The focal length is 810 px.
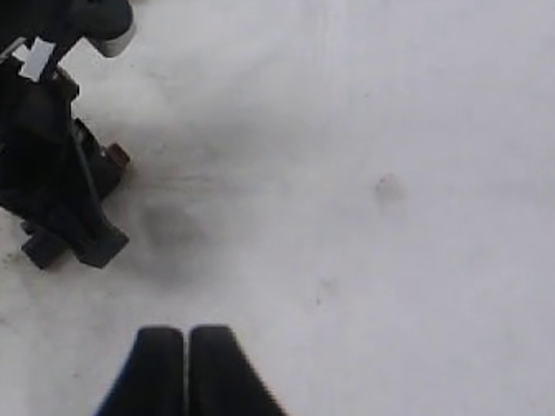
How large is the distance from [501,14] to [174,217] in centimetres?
22.8

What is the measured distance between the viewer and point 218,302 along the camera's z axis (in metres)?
0.438

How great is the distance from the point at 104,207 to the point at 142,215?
0.97 inches

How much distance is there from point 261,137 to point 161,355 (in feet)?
1.243

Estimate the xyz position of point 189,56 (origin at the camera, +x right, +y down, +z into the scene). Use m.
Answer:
(-0.056, -0.097, 0.510)

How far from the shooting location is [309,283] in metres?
0.436

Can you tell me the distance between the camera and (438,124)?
467 mm

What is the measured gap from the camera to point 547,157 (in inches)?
17.74

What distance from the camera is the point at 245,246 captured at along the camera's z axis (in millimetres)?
450

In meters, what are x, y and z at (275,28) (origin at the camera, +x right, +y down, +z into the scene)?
(-0.001, -0.114, 0.510)

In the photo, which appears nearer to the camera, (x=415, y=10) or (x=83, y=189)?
(x=83, y=189)

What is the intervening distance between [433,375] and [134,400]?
0.335 m

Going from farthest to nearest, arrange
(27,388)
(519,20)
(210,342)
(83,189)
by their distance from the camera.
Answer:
(519,20), (27,388), (83,189), (210,342)

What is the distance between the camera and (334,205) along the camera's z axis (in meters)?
0.454

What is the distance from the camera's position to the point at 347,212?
45.1 cm

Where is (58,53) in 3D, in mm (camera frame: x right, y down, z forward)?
(-96, -68, 345)

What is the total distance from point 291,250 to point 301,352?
56 mm

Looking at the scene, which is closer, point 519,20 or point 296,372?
point 296,372

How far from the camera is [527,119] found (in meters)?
0.462

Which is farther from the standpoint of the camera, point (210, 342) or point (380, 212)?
point (380, 212)

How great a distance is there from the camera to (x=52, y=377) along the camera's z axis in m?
0.431

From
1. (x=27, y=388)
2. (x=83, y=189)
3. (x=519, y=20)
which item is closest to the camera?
(x=83, y=189)

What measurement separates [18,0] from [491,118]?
0.906ft
